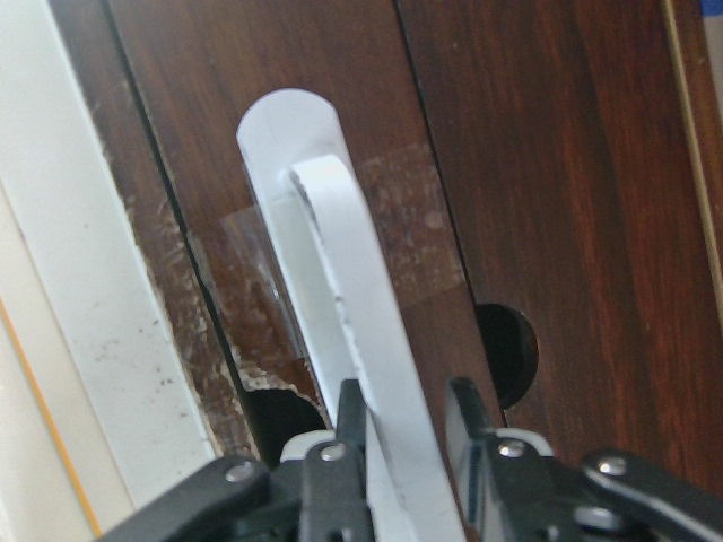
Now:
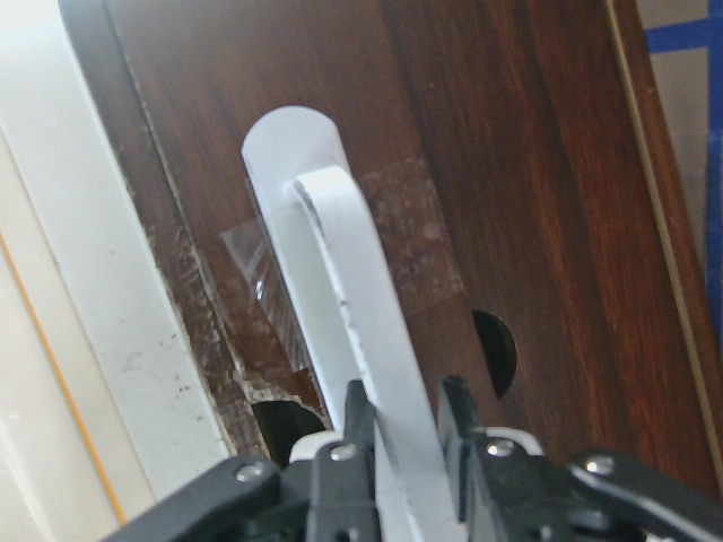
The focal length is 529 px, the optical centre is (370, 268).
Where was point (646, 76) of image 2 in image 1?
[697, 44]
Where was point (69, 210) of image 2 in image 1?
[37, 176]
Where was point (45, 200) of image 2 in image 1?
[10, 164]
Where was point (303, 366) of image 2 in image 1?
[300, 355]
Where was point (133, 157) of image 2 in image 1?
[111, 117]
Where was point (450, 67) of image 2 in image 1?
[477, 25]
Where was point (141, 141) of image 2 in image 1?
[120, 99]
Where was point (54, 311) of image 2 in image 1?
[19, 290]
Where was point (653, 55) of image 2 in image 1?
[707, 18]
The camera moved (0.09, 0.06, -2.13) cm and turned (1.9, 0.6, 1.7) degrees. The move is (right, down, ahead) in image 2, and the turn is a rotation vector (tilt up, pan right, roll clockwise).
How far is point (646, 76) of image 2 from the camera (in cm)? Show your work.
Match in image 1: (697, 44)
Lens distortion: small
With the camera's turn undone = (697, 44) rotated by (-1.9, -0.6, -1.7) degrees = (679, 56)
Shift in x = 679 - 646 = 33 px
Pixels from centre = 679 - 370 = 309 px
Depth = (focal length * move right - pixels from centre * move ahead) / shift = (529 * 0.09 - 309 * (-2.13)) / 33 = (47.61 - (-658.17)) / 33 = 705.78 / 33 = 21.4 cm
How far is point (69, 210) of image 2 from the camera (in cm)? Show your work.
Match in image 1: (37, 176)
Lens distortion: small
With the camera's turn undone = (37, 176) rotated by (-1.9, -0.6, -1.7) degrees = (29, 203)
Shift in x = 29 - 69 = -40 px
Pixels from centre = 29 - 370 = -341 px
Depth = (focal length * move right - pixels from centre * move ahead) / shift = (529 * 0.09 - (-341) * (-2.13)) / (-40) = (47.61 - 726.33) / (-40) = -678.72 / (-40) = 17.0 cm
